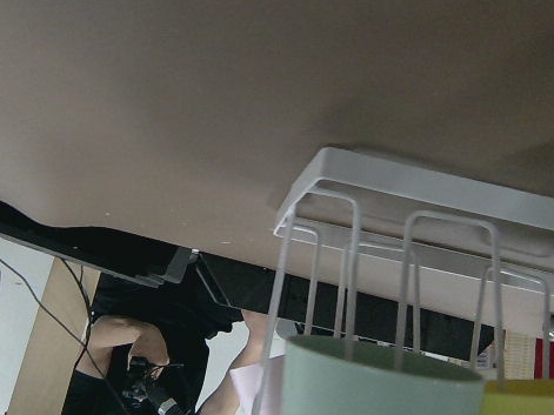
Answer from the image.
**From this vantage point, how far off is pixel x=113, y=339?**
Its depth is about 1559 millimeters.

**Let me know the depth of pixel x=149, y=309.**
The camera is 1576 millimeters from pixel x=149, y=309.

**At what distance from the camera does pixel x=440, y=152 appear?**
217 millimeters, roughly.

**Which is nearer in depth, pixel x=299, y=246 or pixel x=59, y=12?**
Looks like pixel x=59, y=12.

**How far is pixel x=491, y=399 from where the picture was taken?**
Somewhere near 215 millimeters.

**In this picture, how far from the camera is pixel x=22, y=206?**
The camera is 483 millimeters from pixel x=22, y=206.

